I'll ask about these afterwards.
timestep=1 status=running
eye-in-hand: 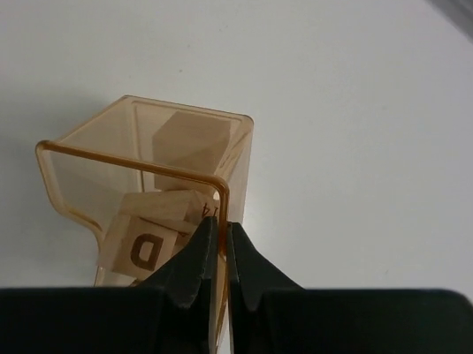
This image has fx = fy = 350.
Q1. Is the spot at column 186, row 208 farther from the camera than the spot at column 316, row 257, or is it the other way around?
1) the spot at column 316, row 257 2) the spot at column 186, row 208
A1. 1

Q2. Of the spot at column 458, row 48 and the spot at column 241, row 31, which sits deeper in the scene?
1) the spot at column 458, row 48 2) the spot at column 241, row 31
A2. 1

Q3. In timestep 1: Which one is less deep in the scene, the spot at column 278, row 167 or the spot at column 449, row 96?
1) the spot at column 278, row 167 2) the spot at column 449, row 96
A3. 1

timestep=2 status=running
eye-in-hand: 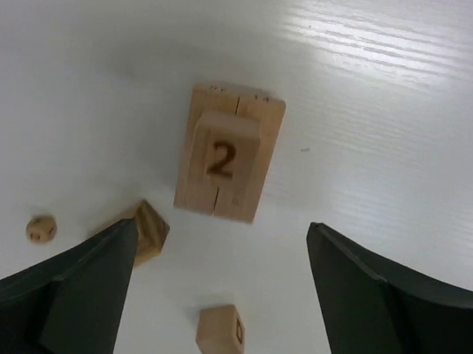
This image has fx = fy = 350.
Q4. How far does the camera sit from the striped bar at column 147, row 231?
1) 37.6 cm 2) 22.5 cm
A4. 2

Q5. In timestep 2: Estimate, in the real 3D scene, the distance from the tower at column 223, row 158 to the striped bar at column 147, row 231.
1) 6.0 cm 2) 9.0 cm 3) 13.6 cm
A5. 2

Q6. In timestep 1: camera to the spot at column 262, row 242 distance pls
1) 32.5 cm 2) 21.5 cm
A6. 1

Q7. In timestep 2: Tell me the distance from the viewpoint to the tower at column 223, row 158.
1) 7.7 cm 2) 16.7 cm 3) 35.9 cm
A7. 2

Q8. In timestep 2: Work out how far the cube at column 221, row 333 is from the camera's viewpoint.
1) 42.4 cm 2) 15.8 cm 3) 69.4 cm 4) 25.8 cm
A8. 4

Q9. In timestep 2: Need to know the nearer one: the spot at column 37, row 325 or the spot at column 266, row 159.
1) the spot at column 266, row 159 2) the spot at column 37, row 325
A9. 2

